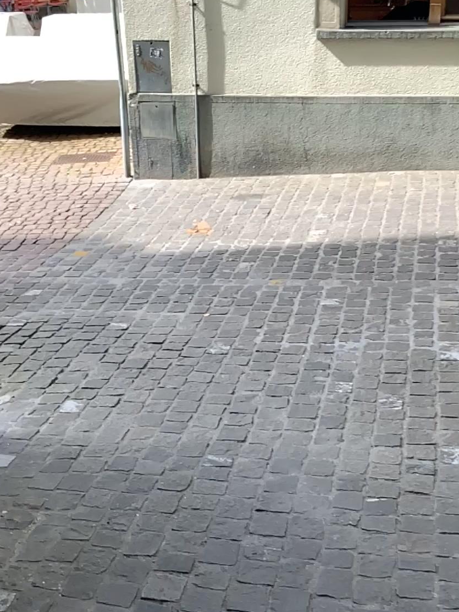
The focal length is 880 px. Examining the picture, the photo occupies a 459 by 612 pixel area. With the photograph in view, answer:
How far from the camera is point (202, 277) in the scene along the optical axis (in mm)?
4921

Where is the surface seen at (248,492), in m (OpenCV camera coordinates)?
(0.06, 0.60, 2.83)

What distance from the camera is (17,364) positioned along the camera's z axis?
12.8ft

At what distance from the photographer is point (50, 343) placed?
4114 mm

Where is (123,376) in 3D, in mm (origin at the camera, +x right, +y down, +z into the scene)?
(-442, 298, 3703)

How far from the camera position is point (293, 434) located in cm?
319

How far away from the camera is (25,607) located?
2.29m

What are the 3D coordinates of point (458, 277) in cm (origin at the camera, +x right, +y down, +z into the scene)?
(124, -15, 472)

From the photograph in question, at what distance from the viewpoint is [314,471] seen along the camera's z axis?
116 inches

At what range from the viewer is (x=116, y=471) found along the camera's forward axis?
296 centimetres

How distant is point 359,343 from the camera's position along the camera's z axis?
396cm

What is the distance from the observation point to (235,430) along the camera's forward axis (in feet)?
10.6
